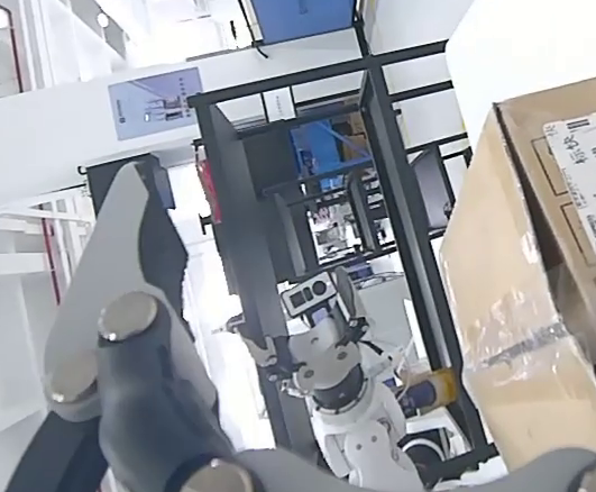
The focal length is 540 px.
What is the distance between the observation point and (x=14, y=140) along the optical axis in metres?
4.08

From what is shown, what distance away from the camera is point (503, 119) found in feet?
0.89

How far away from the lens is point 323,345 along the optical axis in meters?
0.62

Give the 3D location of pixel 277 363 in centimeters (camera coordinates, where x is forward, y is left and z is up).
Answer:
(62.7, 1.8, -12.2)

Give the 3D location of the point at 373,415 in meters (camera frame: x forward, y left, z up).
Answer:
(0.660, -0.084, -0.190)

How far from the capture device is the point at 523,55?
575 millimetres

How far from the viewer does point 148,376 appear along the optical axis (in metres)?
0.08

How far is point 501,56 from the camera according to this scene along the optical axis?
64.9 centimetres

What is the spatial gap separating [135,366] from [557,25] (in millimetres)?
514

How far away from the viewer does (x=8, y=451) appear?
16.490 ft

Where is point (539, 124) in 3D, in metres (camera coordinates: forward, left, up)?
(0.268, -0.124, 0.057)

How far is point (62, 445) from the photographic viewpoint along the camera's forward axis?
0.299 feet

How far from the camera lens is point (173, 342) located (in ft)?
0.29
